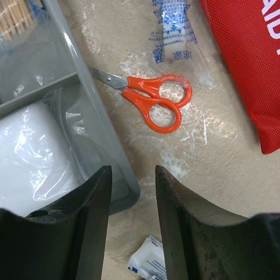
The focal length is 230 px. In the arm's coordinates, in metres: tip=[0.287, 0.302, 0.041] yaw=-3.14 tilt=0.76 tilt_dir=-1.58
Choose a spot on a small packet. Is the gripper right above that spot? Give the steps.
Small packet: pixel (147, 265)
Where the gripper would land: (132, 171)
Gap right in the picture ≈ 0.013 m
Gap up in the picture ≈ -0.084 m
Picture right, in the arm's axes = (cos(yaw), sin(yaw)) = (cos(-3.14), sin(-3.14)) = (-1.000, -0.002)
Picture up, in the arm's axes = (-sin(yaw), cos(yaw)) = (0.002, -1.000)
Move = gap right · picture right + gap up · picture up = 0.013 · (-1.000, -0.002) + (-0.084) · (0.002, -1.000) = (-0.013, 0.084) m
Goal = tip + move = (0.287, 0.302) + (-0.013, 0.084) = (0.274, 0.386) m
Distance to move = √((-0.013)² + 0.084²) = 0.085 m
Lined up (within 0.02 m)? 0.085 ≥ 0.02, so no
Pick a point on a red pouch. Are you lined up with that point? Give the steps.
Red pouch: pixel (270, 64)
Where the gripper would land: (132, 171)
Gap right in the picture ≈ 0.086 m
Gap up in the picture ≈ 0.068 m
Picture right, in the arm's axes = (cos(yaw), sin(yaw)) = (cos(-3.14), sin(-3.14)) = (-1.000, -0.002)
Picture up, in the arm's axes = (-sin(yaw), cos(yaw)) = (0.002, -1.000)
Move = gap right · picture right + gap up · picture up = 0.086 · (-1.000, -0.002) + 0.068 · (0.002, -1.000) = (-0.086, -0.068) m
Goal = tip + move = (0.287, 0.302) + (-0.086, -0.068) = (0.201, 0.234) m
Distance to move = √((-0.086)² + (-0.068)²) = 0.110 m
Lined up (within 0.02 m)? 0.110 ≥ 0.02, so no
